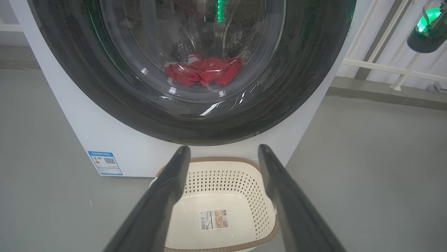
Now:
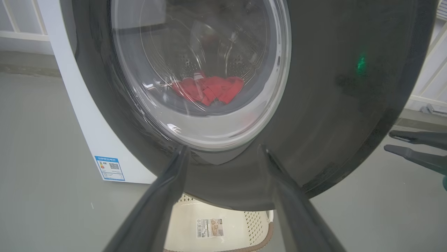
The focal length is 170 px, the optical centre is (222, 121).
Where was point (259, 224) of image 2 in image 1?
[265, 215]
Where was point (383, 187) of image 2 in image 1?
[391, 170]
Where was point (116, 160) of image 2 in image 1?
[111, 154]
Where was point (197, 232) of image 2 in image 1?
[201, 225]
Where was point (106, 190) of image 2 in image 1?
[104, 186]
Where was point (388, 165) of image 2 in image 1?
[395, 147]
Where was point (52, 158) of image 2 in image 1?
[47, 155]
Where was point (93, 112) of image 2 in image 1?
[79, 104]
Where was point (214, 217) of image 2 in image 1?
[217, 208]
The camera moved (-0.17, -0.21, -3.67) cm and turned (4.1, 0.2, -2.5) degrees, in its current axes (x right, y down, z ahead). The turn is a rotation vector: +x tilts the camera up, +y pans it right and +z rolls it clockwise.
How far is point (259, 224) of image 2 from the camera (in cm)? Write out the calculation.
In image 1: (265, 215)
Lens distortion: small
Corrected for the turn = (265, 215) rotated by (-4.1, -0.2, 2.5) degrees = (262, 233)
Disparity in y = 233 - 224 = 9 px, too small to triangulate
Depth by eye ≈ 42.3 cm
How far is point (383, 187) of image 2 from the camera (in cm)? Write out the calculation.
In image 1: (391, 170)
Lens distortion: too large to triangulate
Depth by eye ≈ 67.8 cm
